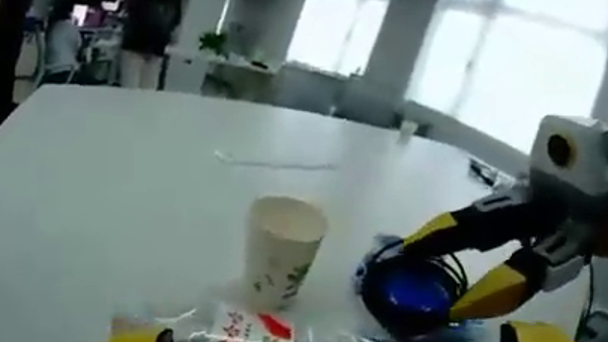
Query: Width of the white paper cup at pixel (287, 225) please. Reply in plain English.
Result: Measured across, the white paper cup at pixel (287, 225) comes to 0.054 meters.
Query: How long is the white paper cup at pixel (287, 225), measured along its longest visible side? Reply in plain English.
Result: A ruler laid along the white paper cup at pixel (287, 225) would read about 0.099 meters.
